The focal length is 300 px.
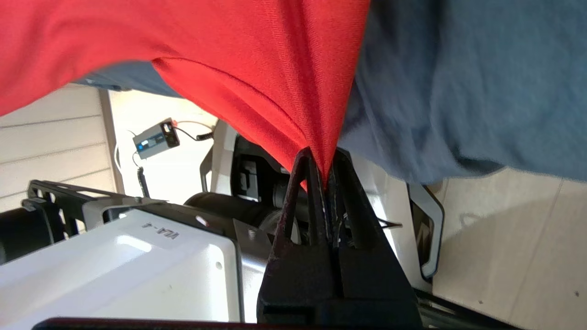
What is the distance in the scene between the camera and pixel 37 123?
3.881 feet

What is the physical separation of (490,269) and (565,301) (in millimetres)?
147

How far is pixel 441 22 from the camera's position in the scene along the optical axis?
137 millimetres

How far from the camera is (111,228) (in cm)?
37.3

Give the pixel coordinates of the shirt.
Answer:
(257,59)

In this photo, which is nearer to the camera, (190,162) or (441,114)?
(441,114)

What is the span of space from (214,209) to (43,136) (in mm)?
1196

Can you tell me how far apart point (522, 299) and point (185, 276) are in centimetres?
79.8

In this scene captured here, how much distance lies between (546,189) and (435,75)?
60.7 centimetres

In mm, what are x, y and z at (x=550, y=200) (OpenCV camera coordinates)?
(507, 64, 582)

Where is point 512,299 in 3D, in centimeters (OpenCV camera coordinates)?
(53.4, 32.2, 71.9)

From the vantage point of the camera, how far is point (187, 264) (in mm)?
313

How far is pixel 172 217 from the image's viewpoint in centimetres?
39.8

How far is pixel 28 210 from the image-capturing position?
511mm

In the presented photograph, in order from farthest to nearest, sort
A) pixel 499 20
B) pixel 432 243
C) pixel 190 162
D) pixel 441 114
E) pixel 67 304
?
pixel 190 162 → pixel 432 243 → pixel 67 304 → pixel 441 114 → pixel 499 20

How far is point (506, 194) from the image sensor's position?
631mm

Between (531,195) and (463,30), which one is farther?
(531,195)

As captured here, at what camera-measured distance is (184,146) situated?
1.17m
